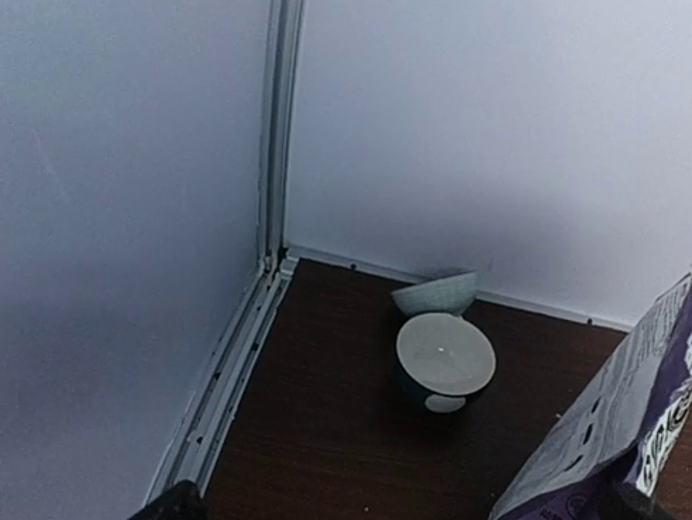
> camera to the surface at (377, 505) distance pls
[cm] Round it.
That's 41 cm.
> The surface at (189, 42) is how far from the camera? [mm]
The surface at (189, 42) sits about 325 mm away.
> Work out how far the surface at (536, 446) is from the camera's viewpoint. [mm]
469 mm or so.
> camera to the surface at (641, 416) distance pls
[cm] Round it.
Looks like 17 cm.
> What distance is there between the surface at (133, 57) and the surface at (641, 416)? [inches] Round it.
About 13 in.
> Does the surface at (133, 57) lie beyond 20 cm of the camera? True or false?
true
